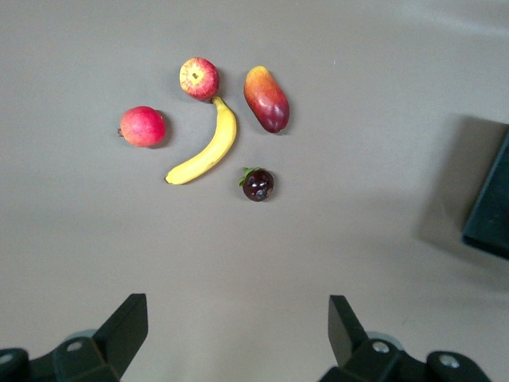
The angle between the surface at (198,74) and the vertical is 86°.
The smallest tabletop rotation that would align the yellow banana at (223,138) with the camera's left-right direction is 58°.
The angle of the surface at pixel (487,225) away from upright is 88°.
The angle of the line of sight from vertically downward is 8°.
